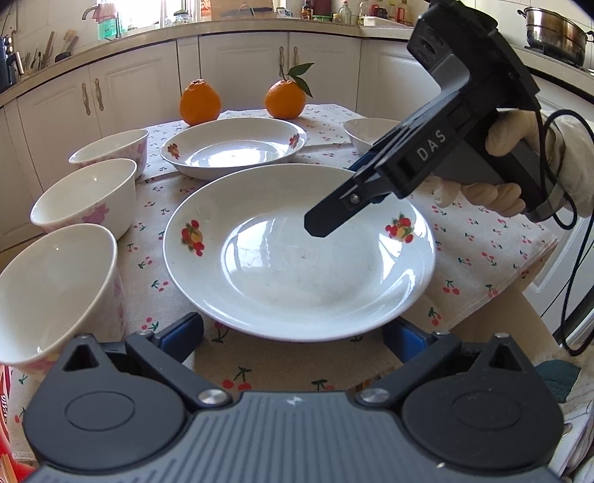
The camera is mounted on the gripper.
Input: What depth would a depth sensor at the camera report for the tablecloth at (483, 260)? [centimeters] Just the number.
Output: 20.2
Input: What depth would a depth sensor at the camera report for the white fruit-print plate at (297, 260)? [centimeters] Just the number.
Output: 18.8
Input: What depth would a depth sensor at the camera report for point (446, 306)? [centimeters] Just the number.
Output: 16.6
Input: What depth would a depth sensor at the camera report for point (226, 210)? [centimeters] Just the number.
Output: 21.6
